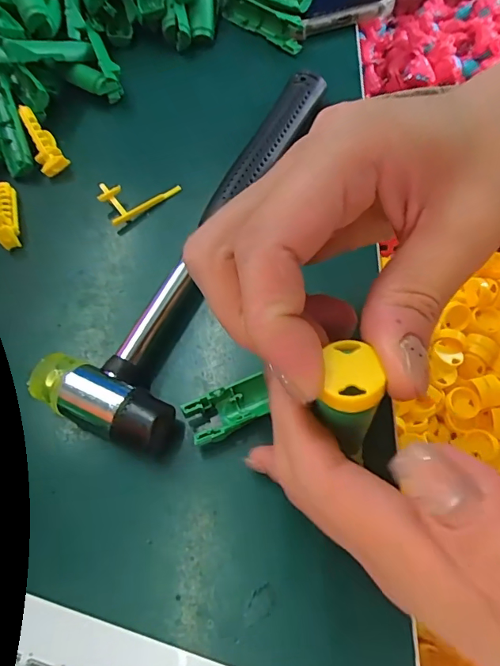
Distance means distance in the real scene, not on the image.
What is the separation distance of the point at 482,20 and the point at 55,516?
118.0 cm

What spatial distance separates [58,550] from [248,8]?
0.35 m

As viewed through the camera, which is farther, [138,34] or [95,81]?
[138,34]

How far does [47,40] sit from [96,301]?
18.8 cm

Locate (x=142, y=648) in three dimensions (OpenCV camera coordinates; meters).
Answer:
(-0.039, 0.114, 0.166)

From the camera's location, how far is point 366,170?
0.389ft

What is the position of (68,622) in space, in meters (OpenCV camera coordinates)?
(-0.068, 0.108, 0.172)

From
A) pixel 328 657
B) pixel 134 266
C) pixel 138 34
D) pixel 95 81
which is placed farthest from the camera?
pixel 138 34

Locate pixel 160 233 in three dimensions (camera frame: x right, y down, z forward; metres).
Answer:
(-0.049, -0.055, 0.254)

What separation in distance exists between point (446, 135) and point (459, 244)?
0.03 m

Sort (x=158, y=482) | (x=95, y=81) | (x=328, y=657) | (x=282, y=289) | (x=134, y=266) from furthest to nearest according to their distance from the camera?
(x=95, y=81) → (x=134, y=266) → (x=158, y=482) → (x=328, y=657) → (x=282, y=289)

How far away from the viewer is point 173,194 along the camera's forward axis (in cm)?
26.6

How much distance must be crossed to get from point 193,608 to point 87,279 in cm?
16.2

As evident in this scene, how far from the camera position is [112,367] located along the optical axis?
0.657 ft

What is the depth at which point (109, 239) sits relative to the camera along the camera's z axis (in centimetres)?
25.4

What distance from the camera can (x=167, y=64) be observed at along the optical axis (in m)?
0.32

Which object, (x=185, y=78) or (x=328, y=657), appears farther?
(x=185, y=78)

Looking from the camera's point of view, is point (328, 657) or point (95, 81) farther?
point (95, 81)

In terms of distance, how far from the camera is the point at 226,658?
16.4 cm

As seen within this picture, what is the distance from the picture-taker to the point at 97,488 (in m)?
0.20

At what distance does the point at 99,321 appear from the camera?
23.1 cm

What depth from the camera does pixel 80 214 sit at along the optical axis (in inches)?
10.52

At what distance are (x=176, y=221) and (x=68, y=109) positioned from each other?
0.387 feet
